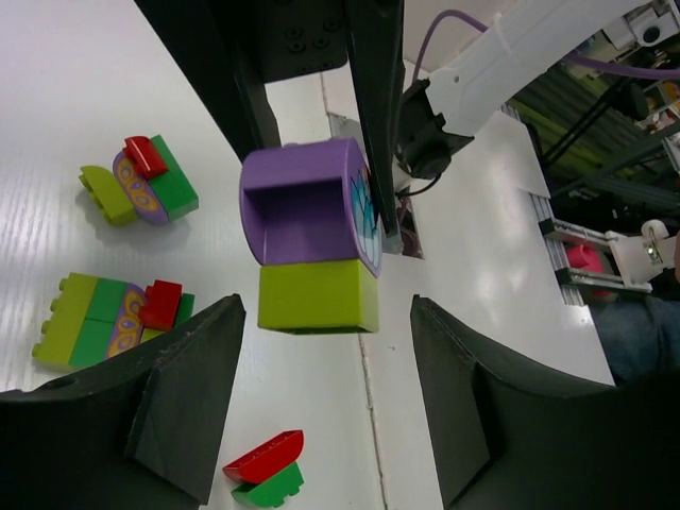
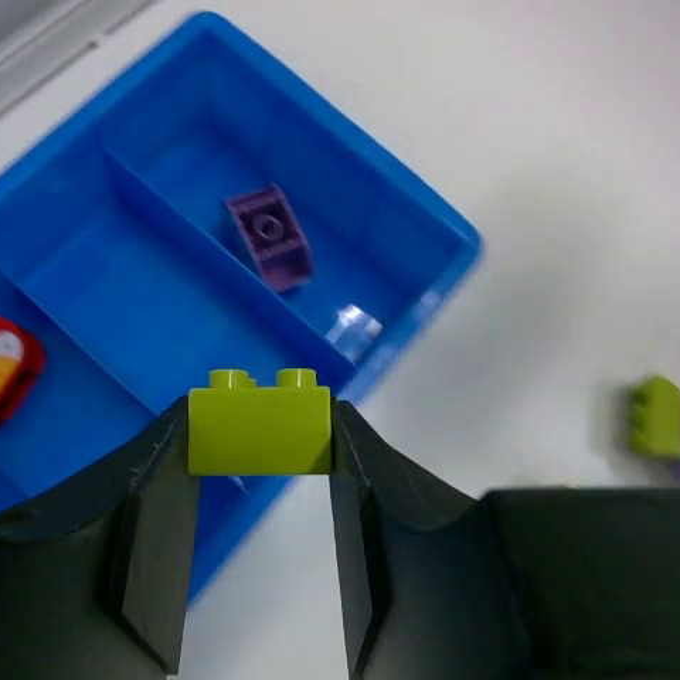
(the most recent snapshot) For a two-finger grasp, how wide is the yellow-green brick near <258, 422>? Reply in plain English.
Looks like 2.0 centimetres.
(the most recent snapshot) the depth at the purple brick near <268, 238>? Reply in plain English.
Depth: 30.6 centimetres.
